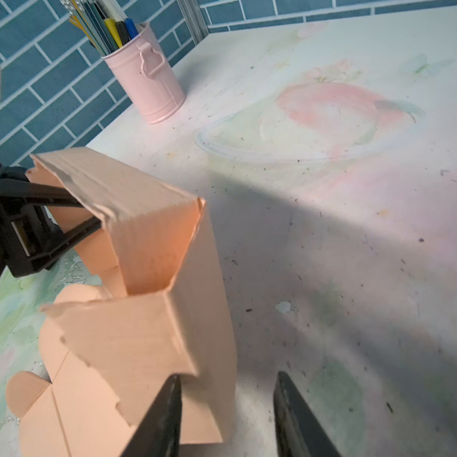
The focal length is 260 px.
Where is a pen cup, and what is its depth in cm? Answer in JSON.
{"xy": [139, 65], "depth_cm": 41.7}
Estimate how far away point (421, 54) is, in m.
0.297
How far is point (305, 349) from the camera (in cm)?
17.8
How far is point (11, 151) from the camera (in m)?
0.542
